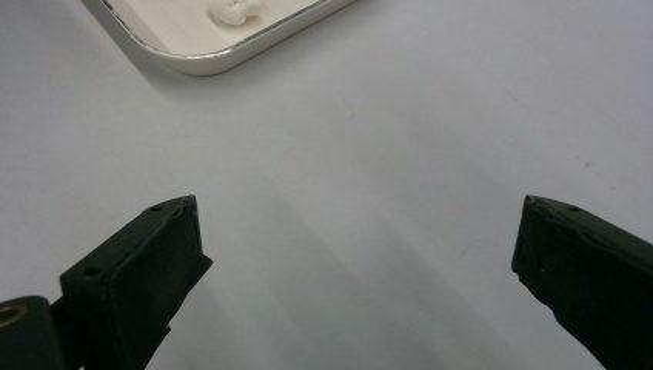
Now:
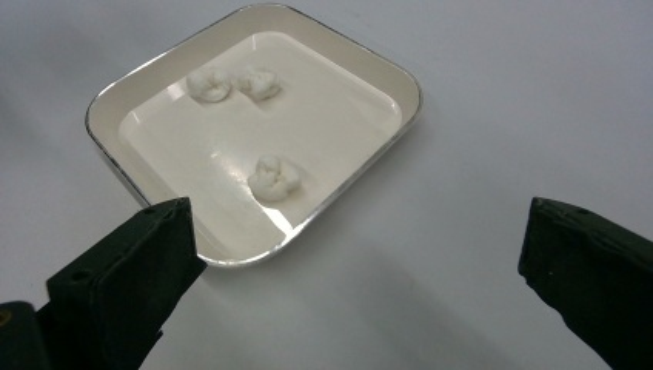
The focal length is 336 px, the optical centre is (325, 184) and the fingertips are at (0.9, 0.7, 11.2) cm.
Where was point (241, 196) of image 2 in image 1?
[198, 16]
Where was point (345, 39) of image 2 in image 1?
out of view
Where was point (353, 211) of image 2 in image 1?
[307, 49]
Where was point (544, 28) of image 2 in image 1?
out of view
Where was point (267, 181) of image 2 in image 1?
[226, 0]
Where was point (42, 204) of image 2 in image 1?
out of view
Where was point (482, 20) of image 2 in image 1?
out of view
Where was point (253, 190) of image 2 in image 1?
[210, 7]
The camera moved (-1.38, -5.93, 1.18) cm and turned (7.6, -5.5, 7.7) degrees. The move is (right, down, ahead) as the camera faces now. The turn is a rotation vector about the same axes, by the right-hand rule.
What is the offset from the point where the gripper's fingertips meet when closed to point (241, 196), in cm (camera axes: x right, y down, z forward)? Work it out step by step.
Match in image 1: (198, 16)
Lens distortion: small
Without the rotation = (198, 16) rotated by (-7.6, 5.5, -7.7) degrees = (222, 87)
Shift in y = 87 - 196 = -109 px
Pixels from centre = 87 - 184 = -97 px
Depth = (focal length · move down - pixels from centre · move ahead) / shift = (336 · (-5.93) - (-97) · 1.18) / (-109) = (-1992.48 - (-114.46)) / (-109) = -1878.02 / (-109) = 17.2 cm
Right of the camera = (x - centre x) · depth / focal length = (241 - 325) · 17.2 / 336 = -4.3 cm
Down from the camera = (y - centre y) · depth / focal length = (196 - 184) · 17.2 / 336 = 0.6 cm
From the fingertips = (right, down, depth) - fingertips = (-4.3, 0.6, 17.2) - (0.9, 0.7, 11.2) = (-5.2, -0.1, 6.0) cm
Would closing now pinch that exact spot? no
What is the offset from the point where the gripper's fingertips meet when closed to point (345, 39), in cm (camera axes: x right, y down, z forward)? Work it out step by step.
Match in image 1: out of view, so can't triangulate
Depth by eye ≈ 20.9 cm
Right of the camera = (x - centre x) · depth / focal length = (345 - 325) · 20.9 / 336 = 1.2 cm
Down from the camera = (y - centre y) · depth / focal length = (39 - 184) · 20.9 / 336 = -9.0 cm
From the fingertips = (right, down, depth) - fingertips = (1.2, -9.0, 20.9) - (0.9, 0.7, 11.2) = (0.3, -9.7, 9.7) cm
Would closing now pinch that exact spot? no
